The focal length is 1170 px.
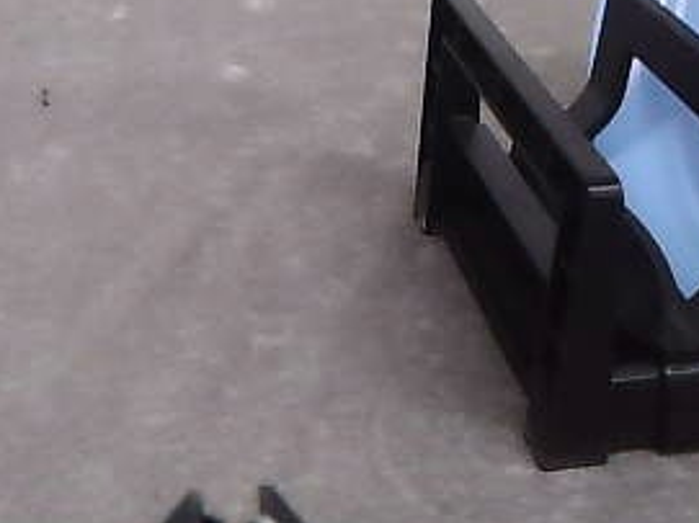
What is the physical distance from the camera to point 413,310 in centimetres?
34.7

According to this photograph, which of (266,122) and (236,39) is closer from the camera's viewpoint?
(266,122)

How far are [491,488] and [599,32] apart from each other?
14.6 centimetres

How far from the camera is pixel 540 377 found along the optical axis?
11.35 inches

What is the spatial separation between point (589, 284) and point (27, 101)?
0.27m

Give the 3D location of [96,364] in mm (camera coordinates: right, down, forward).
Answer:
(-70, 29, 321)

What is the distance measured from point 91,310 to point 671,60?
176mm

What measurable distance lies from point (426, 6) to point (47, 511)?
33.3cm

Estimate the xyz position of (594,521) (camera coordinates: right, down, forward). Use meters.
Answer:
(0.056, 0.060, 0.281)

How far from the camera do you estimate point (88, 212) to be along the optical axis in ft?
1.27

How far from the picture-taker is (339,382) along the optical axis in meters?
0.32

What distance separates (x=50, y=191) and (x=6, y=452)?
129 mm

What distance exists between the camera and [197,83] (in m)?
0.47

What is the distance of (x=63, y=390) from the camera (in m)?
0.31

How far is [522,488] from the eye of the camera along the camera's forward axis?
28.9 cm

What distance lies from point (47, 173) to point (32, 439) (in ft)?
0.45

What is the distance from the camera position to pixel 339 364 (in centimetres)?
32.5

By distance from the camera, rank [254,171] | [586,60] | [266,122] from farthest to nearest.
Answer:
1. [586,60]
2. [266,122]
3. [254,171]

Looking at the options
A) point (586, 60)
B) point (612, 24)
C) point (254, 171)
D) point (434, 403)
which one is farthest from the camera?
point (586, 60)

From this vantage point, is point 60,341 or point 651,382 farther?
point 60,341

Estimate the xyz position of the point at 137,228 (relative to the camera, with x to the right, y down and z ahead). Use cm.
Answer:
(-6.9, -1.1, 38.0)

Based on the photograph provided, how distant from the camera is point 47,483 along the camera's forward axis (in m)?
0.28

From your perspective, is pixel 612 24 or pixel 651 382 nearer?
pixel 651 382
